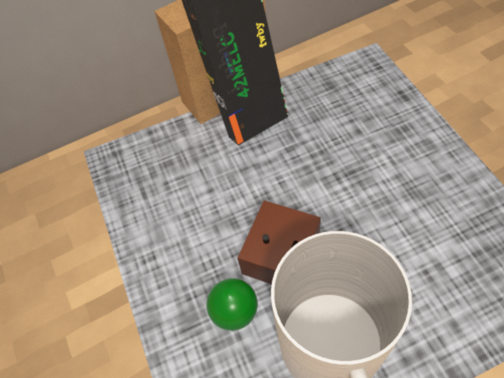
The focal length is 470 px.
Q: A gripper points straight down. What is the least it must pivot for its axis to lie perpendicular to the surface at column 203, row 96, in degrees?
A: 90
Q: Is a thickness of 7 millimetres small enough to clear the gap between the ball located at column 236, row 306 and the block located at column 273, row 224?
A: yes
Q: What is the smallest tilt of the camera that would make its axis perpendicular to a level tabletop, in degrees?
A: 34
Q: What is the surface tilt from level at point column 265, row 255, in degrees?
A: 0
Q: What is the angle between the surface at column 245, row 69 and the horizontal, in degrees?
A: 74
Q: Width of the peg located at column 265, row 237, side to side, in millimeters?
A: 6
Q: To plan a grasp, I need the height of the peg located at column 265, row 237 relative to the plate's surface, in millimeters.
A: 7
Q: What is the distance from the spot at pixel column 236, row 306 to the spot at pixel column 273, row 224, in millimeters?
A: 81
